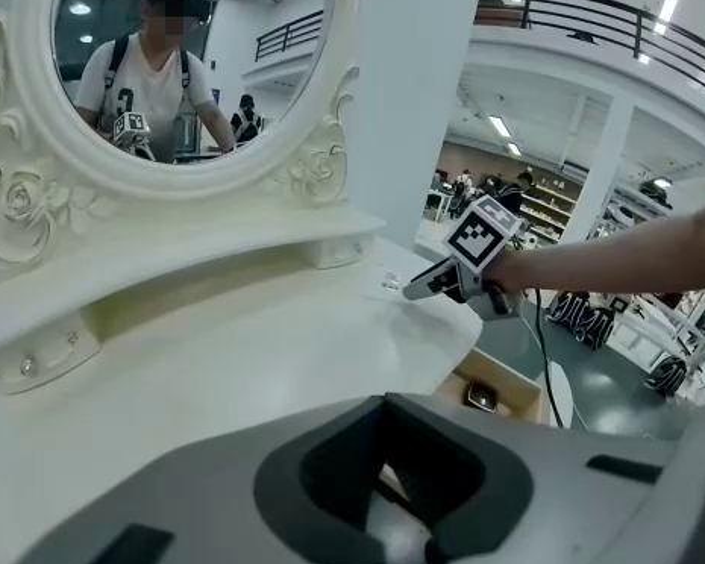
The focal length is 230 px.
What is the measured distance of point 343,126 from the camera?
453 mm

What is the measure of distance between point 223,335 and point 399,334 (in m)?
0.252

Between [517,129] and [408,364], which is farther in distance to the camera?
[517,129]

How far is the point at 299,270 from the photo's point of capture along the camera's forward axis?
457 mm

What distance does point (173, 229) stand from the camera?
31.4 cm

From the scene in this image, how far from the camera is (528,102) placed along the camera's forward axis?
2319mm

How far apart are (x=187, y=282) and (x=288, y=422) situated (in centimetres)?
39.0

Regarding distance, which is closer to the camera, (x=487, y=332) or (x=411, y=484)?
(x=411, y=484)

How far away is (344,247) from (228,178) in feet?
0.834

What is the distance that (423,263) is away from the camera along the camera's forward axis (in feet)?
1.927

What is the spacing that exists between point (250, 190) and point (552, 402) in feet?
2.166

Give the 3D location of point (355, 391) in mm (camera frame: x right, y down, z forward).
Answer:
(2, 127, 251)

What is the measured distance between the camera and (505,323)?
1757 mm

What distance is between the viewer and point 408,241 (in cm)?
101.5

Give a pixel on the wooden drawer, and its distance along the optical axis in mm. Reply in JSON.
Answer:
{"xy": [498, 394], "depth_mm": 393}

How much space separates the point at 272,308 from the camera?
35.3cm

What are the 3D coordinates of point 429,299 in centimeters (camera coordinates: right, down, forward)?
(15.4, 3.5, 43.9)

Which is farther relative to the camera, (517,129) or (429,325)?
(517,129)
